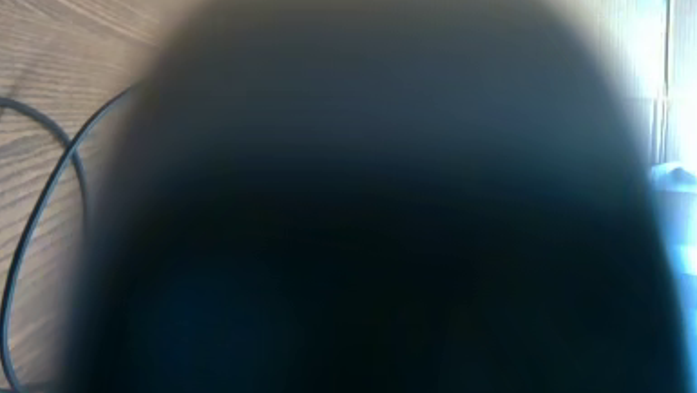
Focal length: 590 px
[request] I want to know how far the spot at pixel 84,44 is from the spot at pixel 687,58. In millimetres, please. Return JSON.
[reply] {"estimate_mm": 915}
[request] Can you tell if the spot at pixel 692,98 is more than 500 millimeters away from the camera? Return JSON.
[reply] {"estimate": true}
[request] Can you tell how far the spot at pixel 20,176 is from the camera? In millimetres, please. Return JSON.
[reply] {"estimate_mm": 367}
